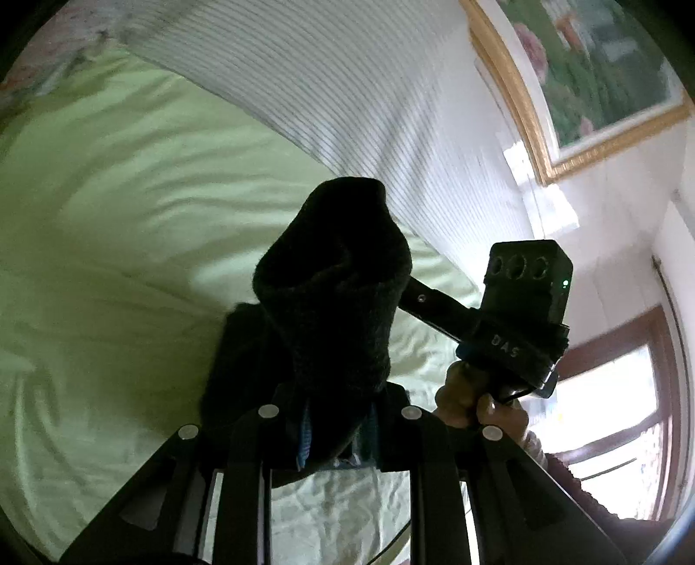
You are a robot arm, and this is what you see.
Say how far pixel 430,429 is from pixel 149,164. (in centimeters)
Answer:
33.4 centimeters
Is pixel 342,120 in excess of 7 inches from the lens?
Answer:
yes
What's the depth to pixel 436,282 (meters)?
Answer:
0.671 meters
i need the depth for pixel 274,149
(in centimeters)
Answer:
35.4 centimeters
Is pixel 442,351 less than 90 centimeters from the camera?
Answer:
yes
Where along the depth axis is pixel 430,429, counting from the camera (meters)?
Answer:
0.072 meters
